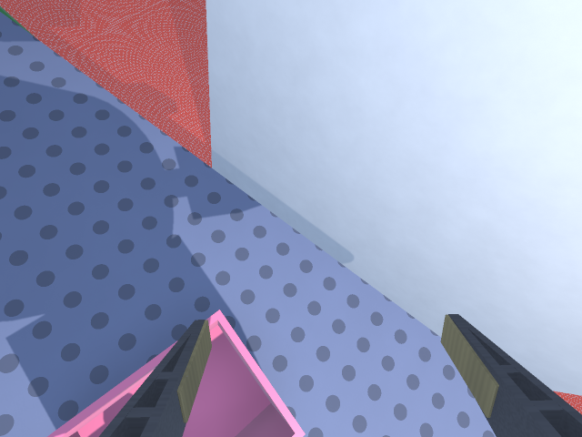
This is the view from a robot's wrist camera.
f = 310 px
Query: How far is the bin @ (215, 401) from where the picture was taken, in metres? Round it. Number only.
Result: 0.20
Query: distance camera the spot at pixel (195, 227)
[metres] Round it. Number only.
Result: 0.24
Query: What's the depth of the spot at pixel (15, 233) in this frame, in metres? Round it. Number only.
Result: 0.21
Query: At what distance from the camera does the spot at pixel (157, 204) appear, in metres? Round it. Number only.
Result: 0.24
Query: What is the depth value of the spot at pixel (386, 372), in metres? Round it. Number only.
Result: 0.24
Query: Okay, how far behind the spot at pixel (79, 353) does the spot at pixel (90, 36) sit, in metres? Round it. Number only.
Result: 0.96
